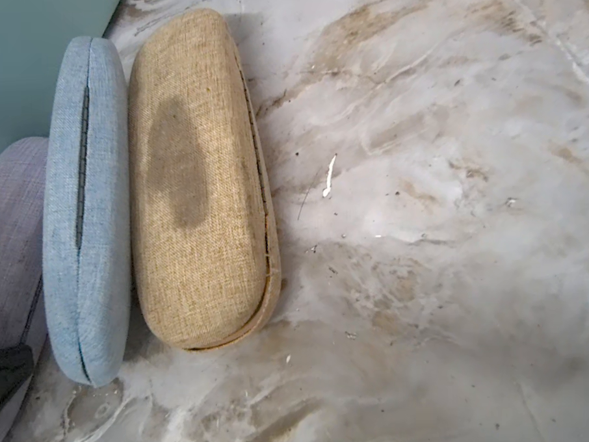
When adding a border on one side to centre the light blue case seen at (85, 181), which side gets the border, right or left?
Left.

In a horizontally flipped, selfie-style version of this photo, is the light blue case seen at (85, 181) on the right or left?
Right.

